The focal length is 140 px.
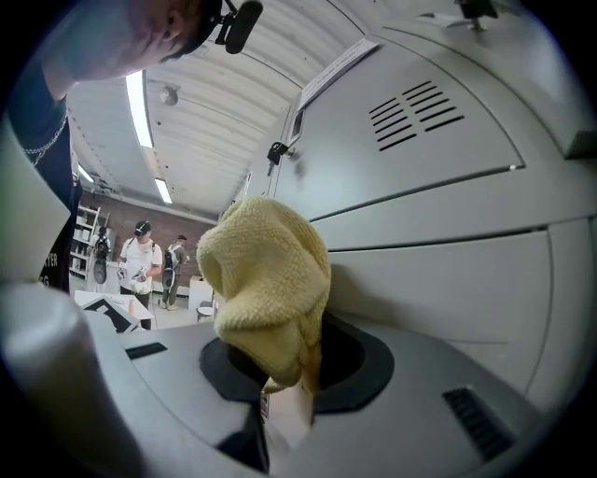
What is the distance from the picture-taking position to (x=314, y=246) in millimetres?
88

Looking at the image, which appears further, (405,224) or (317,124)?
(317,124)

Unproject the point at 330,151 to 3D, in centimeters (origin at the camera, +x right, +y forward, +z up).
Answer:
(3.4, 13.9, 9.5)

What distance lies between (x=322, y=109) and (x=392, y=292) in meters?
0.260

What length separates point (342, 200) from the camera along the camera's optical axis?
0.112 m

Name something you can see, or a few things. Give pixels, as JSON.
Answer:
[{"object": "cloth", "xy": [266, 290]}]

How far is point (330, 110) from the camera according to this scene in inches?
6.20

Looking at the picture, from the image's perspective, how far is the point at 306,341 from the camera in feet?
0.231

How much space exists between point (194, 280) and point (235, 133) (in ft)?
10.818

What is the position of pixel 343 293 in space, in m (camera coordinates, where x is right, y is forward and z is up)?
(0.031, 0.092, -0.039)

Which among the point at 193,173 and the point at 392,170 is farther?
the point at 193,173

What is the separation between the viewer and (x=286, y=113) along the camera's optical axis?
0.337m

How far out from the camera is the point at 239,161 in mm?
2021

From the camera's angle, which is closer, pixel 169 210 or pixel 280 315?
pixel 280 315

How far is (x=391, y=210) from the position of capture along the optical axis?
0.255ft

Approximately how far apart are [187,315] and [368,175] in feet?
12.300

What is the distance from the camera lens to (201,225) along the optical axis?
413.1cm
